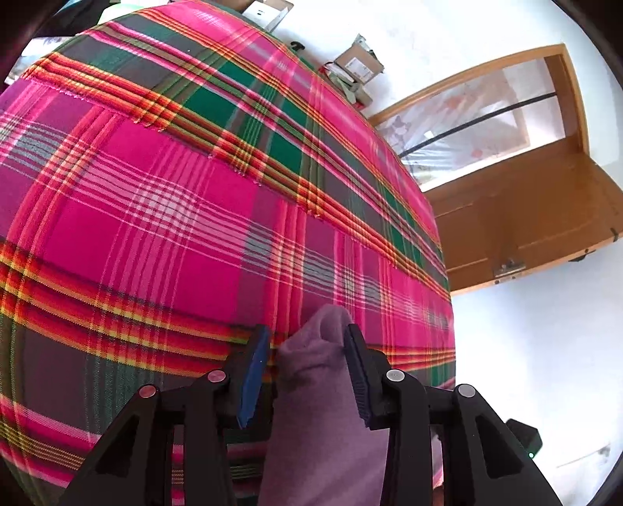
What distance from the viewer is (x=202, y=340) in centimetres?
10.3

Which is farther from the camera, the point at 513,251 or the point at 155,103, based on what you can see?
the point at 513,251

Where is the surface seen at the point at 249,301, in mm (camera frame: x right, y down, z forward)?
(-34, 18, 128)

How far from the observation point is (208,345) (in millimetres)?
104

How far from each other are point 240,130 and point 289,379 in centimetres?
17.1

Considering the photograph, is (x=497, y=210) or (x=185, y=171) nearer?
(x=185, y=171)

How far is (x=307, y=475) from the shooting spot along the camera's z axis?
0.091 meters

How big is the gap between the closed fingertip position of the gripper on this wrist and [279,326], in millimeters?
20

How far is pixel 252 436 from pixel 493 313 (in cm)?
148.3

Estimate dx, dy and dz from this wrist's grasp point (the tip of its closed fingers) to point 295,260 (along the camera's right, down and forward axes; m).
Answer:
(-0.010, -0.039, 0.031)

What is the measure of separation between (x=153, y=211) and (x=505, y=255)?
4.487ft

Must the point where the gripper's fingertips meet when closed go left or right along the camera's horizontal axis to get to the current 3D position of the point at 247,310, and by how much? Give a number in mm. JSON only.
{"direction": "left", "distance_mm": 34}

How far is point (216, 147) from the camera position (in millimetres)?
135

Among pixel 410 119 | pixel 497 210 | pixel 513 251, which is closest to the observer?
pixel 513 251

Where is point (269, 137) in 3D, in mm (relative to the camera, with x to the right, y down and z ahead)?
(-34, -107, 176)

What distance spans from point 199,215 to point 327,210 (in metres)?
0.117

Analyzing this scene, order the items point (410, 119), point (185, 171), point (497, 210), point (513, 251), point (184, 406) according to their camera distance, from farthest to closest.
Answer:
point (410, 119) > point (497, 210) > point (513, 251) > point (185, 171) > point (184, 406)

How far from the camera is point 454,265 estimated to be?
3.813ft

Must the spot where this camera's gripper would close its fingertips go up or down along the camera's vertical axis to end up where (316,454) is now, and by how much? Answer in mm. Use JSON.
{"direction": "down", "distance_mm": 64}

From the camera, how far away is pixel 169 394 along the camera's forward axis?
0.069 meters

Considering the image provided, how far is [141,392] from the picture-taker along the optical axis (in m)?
0.062

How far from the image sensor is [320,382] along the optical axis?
4.55 inches

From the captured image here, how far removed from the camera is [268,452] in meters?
0.104

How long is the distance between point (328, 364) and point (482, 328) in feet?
4.668

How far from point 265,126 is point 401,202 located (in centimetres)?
28.8

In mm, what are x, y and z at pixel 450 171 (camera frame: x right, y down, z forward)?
(1113, -772, 1582)
